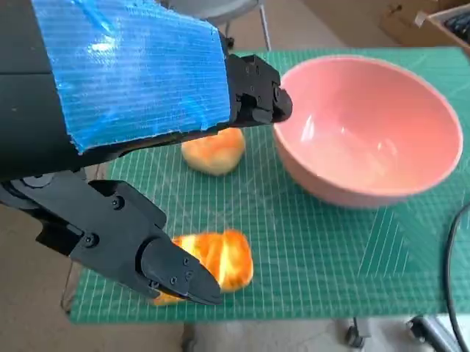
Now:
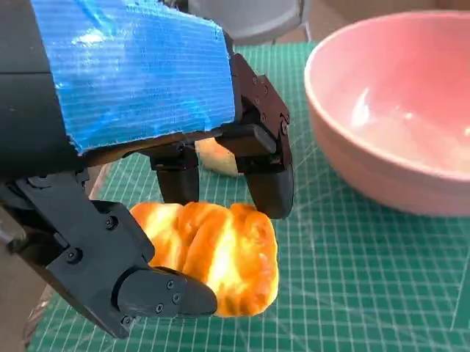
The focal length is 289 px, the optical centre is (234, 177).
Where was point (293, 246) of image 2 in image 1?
[261, 228]
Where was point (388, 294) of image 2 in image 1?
[322, 257]
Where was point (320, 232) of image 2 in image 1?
[279, 217]
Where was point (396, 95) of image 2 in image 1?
[334, 113]
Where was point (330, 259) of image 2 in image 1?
[286, 236]
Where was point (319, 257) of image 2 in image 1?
[278, 235]
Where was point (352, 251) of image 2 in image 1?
[300, 230]
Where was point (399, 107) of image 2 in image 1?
[336, 124]
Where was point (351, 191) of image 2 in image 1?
[300, 187]
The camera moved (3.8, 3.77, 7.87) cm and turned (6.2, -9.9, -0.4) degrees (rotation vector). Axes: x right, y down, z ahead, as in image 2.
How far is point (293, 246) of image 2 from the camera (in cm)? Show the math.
Same point in image 1: (261, 228)
Lens distortion: small
Corrected for the turn = (261, 228) rotated by (-6.2, 9.9, 0.4) degrees = (314, 264)
Disparity in x = 314 - 293 = 21 px
Pixels from centre = 314 - 234 = 80 px
Depth = (focal length · move right - pixels from centre · move ahead) / disparity = (289 · 3.8 - 80 · 7.87) / 21 = (1098.2 - 629.6) / 21 = 468.6 / 21 = 22.3 cm
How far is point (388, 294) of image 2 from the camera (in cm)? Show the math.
Same point in image 1: (322, 257)
Lens distortion: small
Corrected for the turn = (322, 257) rotated by (-6.2, 9.9, 0.4) degrees = (384, 300)
Disparity in y = 300 - 294 = 6 px, too small to triangulate
Depth by eye ≈ 20.1 cm
